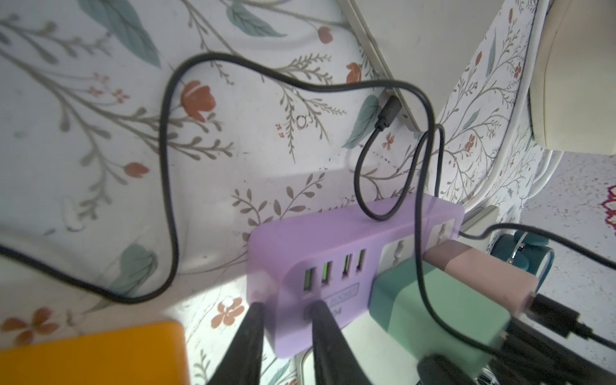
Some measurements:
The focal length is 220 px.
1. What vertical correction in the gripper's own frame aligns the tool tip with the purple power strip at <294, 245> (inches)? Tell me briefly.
Shift 1.1 inches up.
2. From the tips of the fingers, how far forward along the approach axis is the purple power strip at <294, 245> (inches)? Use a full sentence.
Along where the gripper points, the separation between its tips and the purple power strip at <294, 245> is 0.3 inches.
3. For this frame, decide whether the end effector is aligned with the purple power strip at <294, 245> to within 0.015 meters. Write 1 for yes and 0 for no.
0
